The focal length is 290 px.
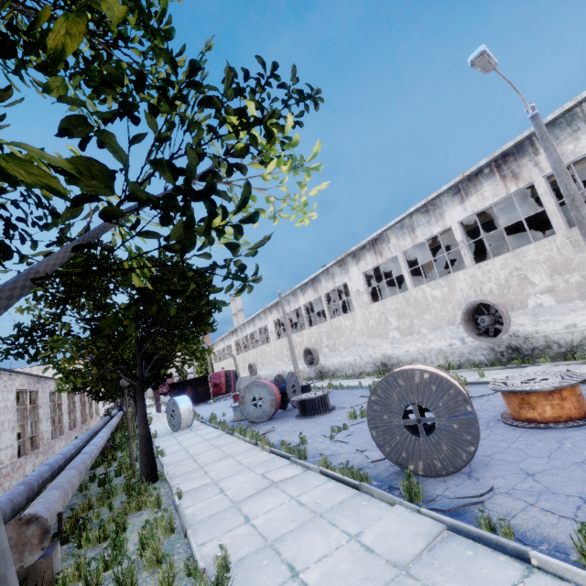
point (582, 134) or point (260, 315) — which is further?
point (260, 315)

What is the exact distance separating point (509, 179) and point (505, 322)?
6.85 metres

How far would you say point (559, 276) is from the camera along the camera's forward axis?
12.7m

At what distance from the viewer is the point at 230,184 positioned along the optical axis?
3.14 m

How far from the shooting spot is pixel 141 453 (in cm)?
933

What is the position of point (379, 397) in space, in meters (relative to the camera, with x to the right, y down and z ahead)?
(1.85, 2.24, 6.27)

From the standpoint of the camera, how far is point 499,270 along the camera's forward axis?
14.8 m

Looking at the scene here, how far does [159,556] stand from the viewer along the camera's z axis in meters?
4.89

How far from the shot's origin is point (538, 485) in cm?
470

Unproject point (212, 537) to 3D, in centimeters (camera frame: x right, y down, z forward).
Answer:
(-148, 450, 540)

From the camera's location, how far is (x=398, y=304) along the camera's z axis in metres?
20.4

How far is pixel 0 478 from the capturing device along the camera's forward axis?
11359 mm

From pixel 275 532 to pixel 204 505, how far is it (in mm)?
2559

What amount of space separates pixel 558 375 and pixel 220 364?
62.0 m

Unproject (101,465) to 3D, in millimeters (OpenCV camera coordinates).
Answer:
(-8946, 8049, 13664)

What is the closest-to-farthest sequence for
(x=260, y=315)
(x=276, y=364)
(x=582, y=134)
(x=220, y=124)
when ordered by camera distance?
1. (x=220, y=124)
2. (x=582, y=134)
3. (x=276, y=364)
4. (x=260, y=315)

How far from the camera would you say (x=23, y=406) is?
14.9 m

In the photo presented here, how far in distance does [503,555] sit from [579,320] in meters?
13.1

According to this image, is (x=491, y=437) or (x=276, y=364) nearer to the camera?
(x=491, y=437)

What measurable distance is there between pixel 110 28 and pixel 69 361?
8177 millimetres

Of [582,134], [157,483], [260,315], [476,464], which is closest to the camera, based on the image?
[476,464]

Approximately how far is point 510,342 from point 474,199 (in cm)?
759

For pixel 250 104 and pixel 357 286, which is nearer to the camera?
pixel 250 104
